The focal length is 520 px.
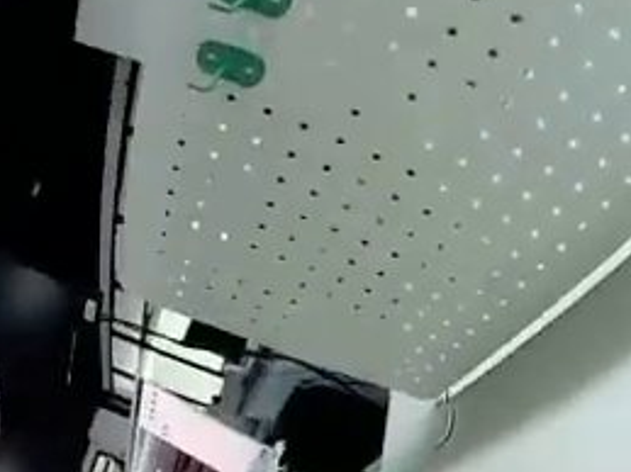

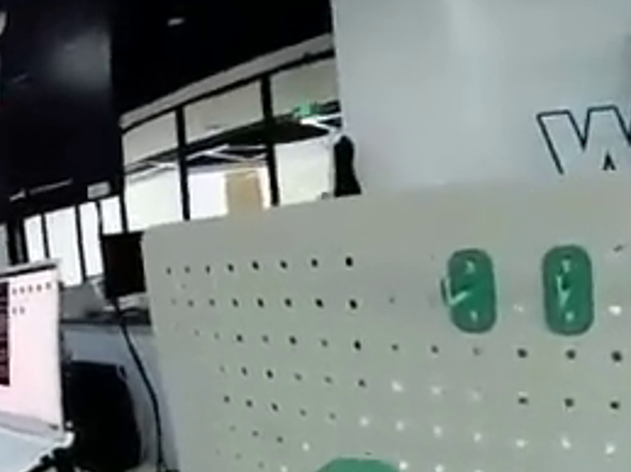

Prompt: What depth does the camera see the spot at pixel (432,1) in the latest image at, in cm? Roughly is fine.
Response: ~263 cm.

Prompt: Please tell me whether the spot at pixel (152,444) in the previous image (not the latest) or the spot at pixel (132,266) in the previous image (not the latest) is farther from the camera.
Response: The spot at pixel (152,444) in the previous image (not the latest).

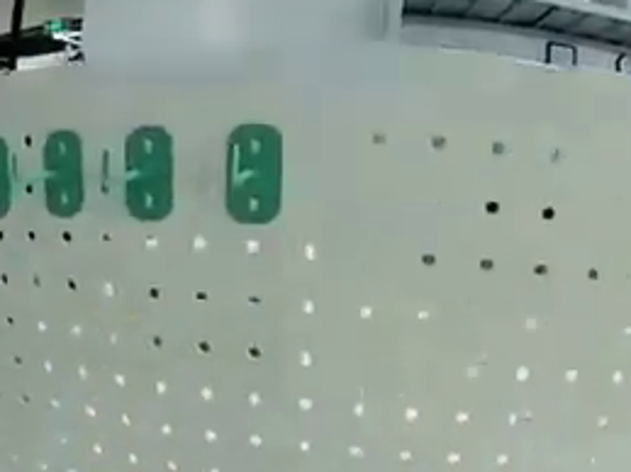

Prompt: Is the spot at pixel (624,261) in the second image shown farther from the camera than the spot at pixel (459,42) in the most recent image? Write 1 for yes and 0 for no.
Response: 0

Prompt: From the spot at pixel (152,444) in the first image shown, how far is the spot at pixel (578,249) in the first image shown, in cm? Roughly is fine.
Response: ~76 cm.

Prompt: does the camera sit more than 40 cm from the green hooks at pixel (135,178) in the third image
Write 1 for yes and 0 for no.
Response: 0

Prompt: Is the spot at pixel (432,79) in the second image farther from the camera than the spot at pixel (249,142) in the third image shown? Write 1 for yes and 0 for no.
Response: 1

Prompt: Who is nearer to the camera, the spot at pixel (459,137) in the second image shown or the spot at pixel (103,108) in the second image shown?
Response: The spot at pixel (103,108) in the second image shown.

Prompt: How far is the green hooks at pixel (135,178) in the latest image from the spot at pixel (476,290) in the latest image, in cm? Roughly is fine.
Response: ~17 cm.

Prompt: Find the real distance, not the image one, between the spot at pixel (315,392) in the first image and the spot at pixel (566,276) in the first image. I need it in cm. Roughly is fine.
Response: ~247 cm.

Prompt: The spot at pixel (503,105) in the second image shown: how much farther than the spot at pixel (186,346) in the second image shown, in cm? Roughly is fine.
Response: ~220 cm.

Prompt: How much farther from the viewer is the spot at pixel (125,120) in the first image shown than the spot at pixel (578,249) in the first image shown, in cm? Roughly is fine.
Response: ~367 cm.

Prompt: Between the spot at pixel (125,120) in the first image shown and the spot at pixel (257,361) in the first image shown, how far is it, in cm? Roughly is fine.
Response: ~234 cm.

